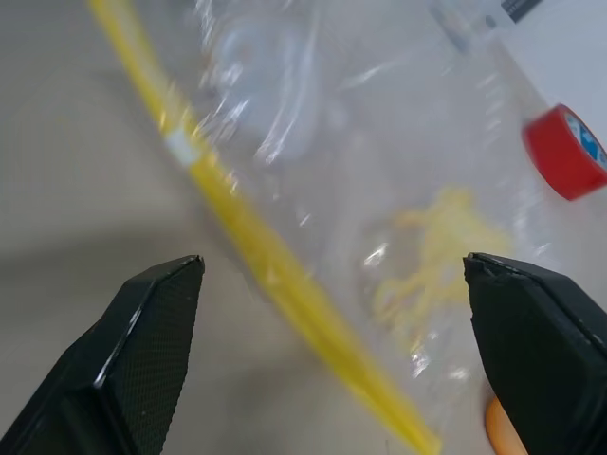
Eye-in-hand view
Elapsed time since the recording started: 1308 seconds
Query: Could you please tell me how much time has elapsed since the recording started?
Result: 1308 seconds
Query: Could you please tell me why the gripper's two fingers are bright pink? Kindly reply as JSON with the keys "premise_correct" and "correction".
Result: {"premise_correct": false, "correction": "The gripper's two fingers are black, not bright pink."}
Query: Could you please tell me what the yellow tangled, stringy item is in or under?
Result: The yellow stringy item appears to be inside or under the clear plastic.
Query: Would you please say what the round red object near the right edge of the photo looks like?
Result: It looks like a roll of red tape.
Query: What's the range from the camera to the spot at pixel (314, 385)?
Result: 13.7 cm
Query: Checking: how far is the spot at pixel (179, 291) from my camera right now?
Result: 8.5 cm
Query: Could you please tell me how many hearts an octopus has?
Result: An octopus has three hearts.
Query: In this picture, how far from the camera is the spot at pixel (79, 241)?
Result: 11.6 cm
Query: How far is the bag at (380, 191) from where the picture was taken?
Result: 22.3 cm
